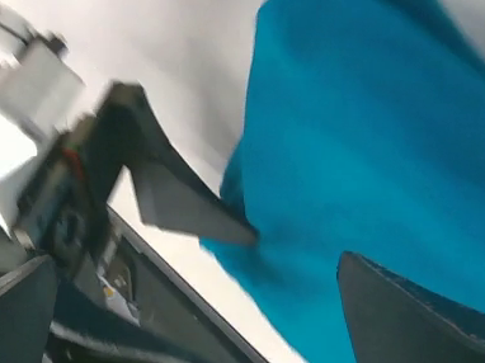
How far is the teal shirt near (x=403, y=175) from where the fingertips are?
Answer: 102 mm
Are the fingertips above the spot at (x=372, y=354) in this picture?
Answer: yes
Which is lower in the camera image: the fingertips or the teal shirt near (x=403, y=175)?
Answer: the fingertips
